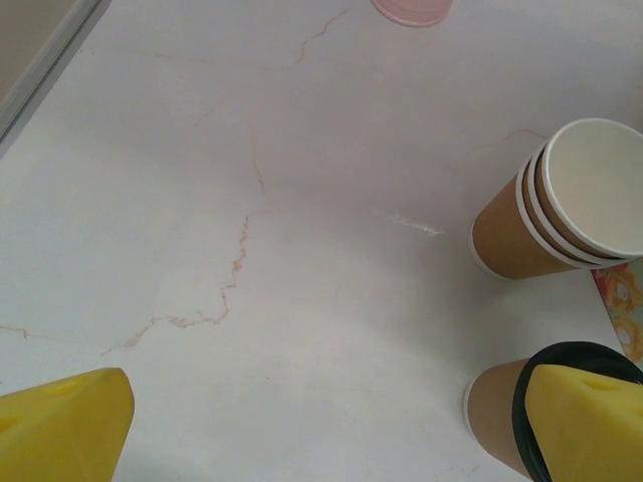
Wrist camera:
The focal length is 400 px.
Input: Order point x=179, y=52 and point x=378, y=400 by distance to the camera: which is closest?
[1] point x=378, y=400
[2] point x=179, y=52
Output: 1
Input: Order point x=348, y=86 and point x=256, y=321 by distance to the camera: which is closest?
[1] point x=256, y=321
[2] point x=348, y=86
Output: 1
Input: Order point x=101, y=257 and point x=323, y=147 by distance to the camera: which is closest?
[1] point x=323, y=147
[2] point x=101, y=257
Output: 2
Input: I'd like the distance from the camera to point x=253, y=166.
[1] 16.7 cm
[2] 33.0 cm
[3] 65.0 cm
Output: 2
Input: Give the depth of the bare white marbled tabletop at pixel x=301, y=201 relative to the camera.
[1] 22.2 cm
[2] 32.5 cm
Output: 2
